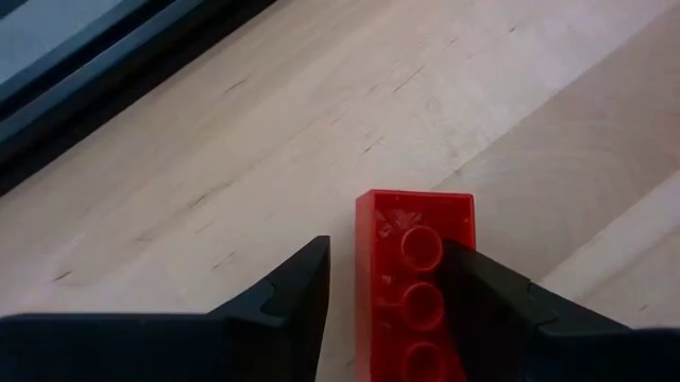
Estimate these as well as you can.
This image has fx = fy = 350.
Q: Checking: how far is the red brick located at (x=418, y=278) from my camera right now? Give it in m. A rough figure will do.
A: approximately 0.09 m
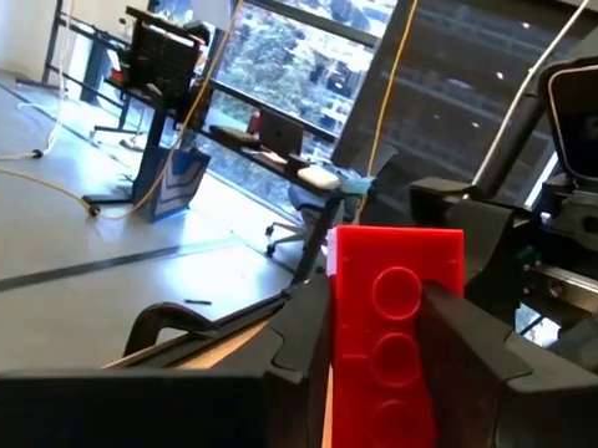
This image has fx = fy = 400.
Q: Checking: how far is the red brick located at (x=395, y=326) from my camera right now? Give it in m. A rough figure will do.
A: approximately 0.09 m
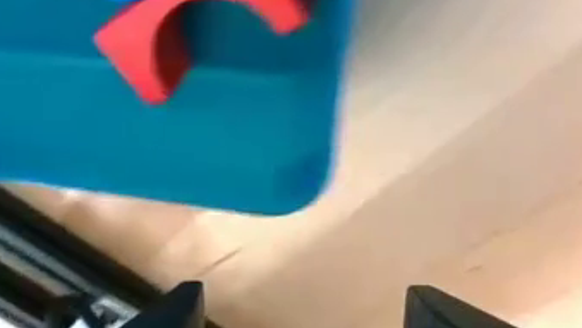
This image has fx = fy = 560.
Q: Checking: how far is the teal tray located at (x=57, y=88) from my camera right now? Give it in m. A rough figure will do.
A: approximately 0.20 m
